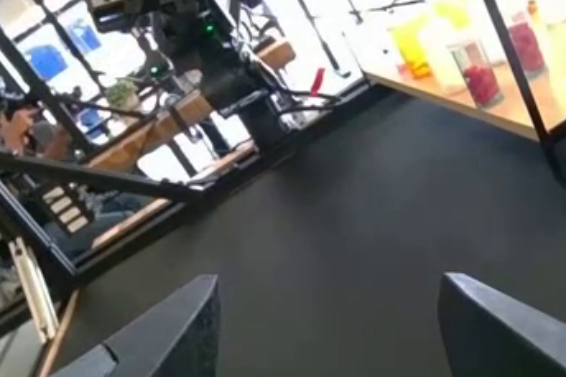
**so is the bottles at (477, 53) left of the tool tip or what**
No.

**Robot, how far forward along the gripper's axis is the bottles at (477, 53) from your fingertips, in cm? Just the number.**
39

